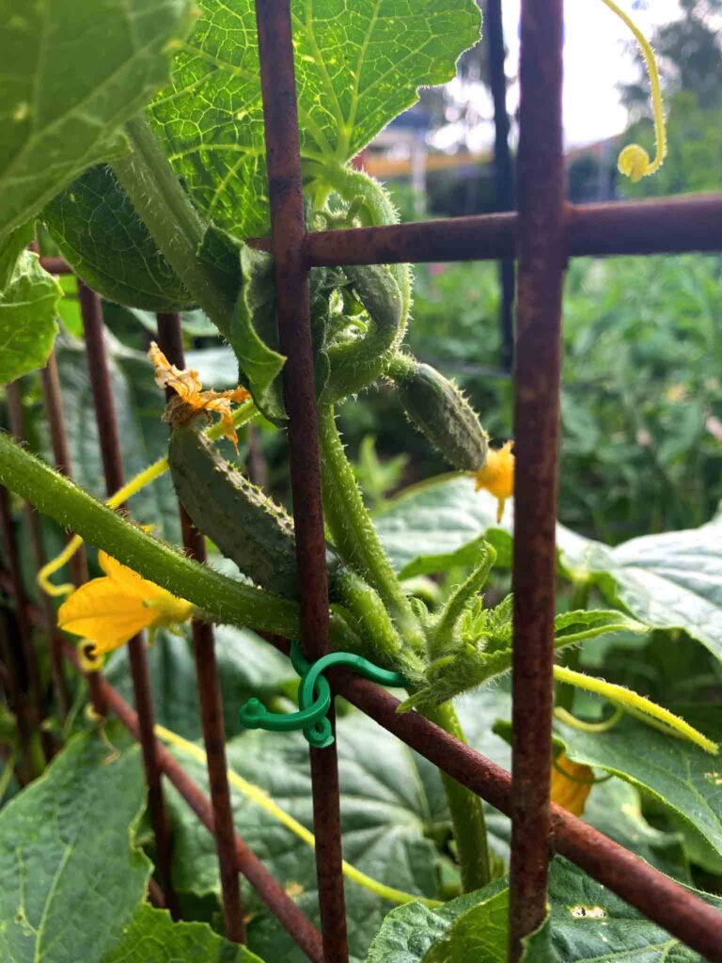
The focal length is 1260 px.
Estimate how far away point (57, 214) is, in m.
0.328
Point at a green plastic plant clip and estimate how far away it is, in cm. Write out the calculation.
Location: (314, 696)
Opposite edges: (244, 727), (377, 666)
Apparent size = √((377 − 244)² + (727 − 666)²) = 146 px
Actual size ≈ 3.4 cm
Depth = focal length × actual size / apparent size = 1260 × 3.4 / 146 = 29.3 cm
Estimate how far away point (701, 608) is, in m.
0.391
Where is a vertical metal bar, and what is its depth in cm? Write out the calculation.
Location: (135, 641)
Opposite edges: (78, 280), (174, 911)
Apparent size = √((174 − 78)² + (911 − 280)²) = 638 px
Actual size ≈ 21.4 cm
Depth = focal length × actual size / apparent size = 1260 × 21.4 / 638 = 42.3 cm
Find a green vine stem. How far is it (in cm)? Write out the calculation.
Location: (359, 528)
Opposite edges: (319, 411), (416, 648)
Apparent size = √((416 − 319)² + (648 − 411)²) = 256 px
Actual size ≈ 6.5 cm
Depth = focal length × actual size / apparent size = 1260 × 6.5 / 256 = 32.0 cm
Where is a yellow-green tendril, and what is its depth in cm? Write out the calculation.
Location: (290, 824)
Opposite edges: (155, 728), (432, 907)
Apparent size = √((432 − 155)² + (907 − 728)²) = 330 px
Actual size ≈ 11.1 cm
Depth = focal length × actual size / apparent size = 1260 × 11.1 / 330 = 42.4 cm
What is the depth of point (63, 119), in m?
0.245
